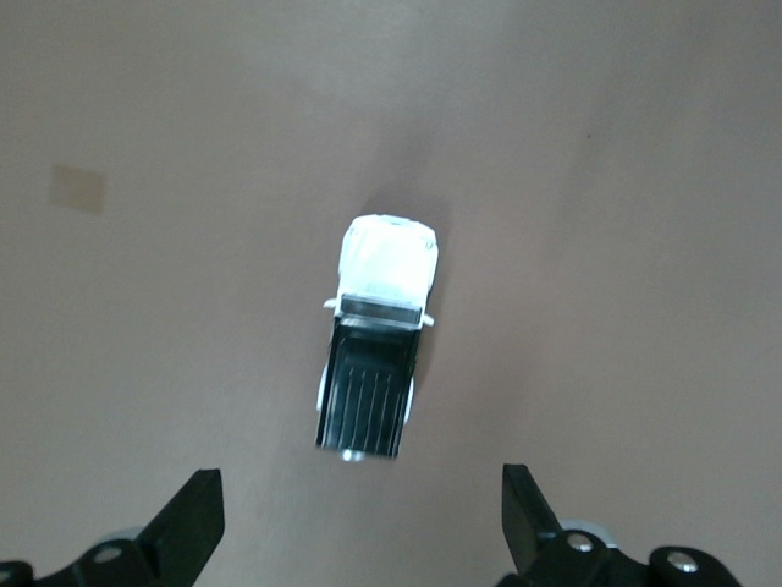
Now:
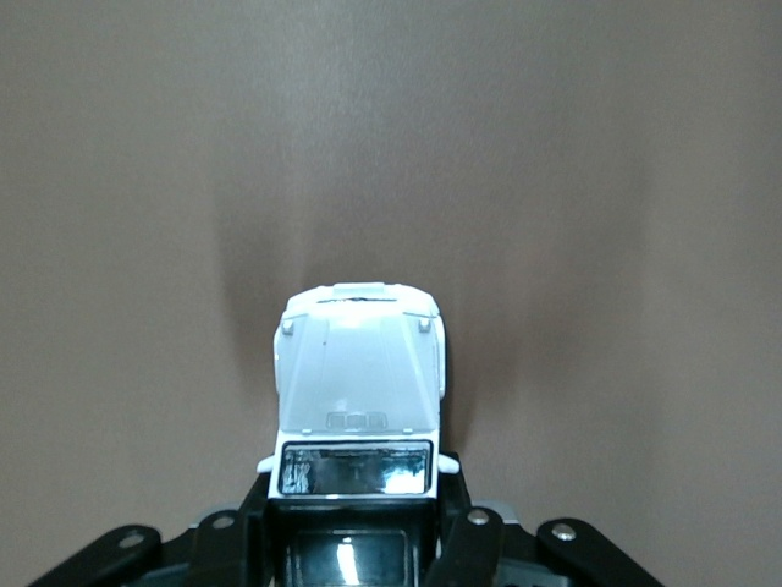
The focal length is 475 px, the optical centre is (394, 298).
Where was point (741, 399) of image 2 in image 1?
[485, 564]
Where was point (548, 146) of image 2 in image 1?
[428, 415]
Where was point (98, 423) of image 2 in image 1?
[140, 475]
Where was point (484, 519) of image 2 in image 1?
on the gripper
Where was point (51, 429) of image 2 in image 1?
[112, 470]
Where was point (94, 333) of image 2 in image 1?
[156, 428]
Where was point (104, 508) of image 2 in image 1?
[127, 520]
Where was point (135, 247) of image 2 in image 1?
[194, 393]
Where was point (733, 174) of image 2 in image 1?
[514, 457]
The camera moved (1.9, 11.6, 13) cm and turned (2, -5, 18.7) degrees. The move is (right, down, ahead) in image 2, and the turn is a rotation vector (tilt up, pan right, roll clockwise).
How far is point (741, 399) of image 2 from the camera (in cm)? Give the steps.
Match in image 1: (485, 564)
Lens distortion: small
Corrected for the turn = (485, 564) rotated by (-2, 5, -18.7) degrees = (618, 541)
Parallax in y = 541 − 399 = 142 px
Pixels from centre = 541 − 298 = 243 px
Depth = (focal length × move down − pixels from centre × move ahead) / parallax = (475 × 11.6 − 243 × 13) / 142 = (5510 − 3159) / 142 = 2351 / 142 = 16.6 cm
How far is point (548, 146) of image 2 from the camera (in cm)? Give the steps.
Match in image 1: (428, 415)
Lens distortion: small
Corrected for the turn = (428, 415) rotated by (-2, 5, -18.7) degrees = (509, 410)
Parallax in y = 410 − 146 = 264 px
Pixels from centre = 410 − 298 = 112 px
Depth = (focal length × move down − pixels from centre × move ahead) / parallax = (475 × 11.6 − 112 × 13) / 264 = (5510 − 1456) / 264 = 4054 / 264 = 15.4 cm
